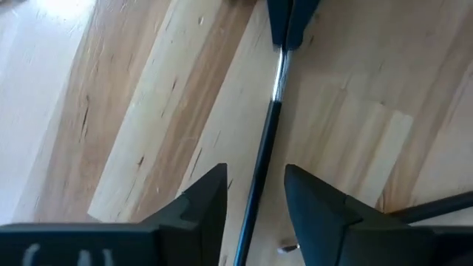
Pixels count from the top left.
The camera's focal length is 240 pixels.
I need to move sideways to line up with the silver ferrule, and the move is 0.012 m right.
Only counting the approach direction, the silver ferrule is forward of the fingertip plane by 0.021 m.
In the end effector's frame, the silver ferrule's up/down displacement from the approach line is 0.053 m up.
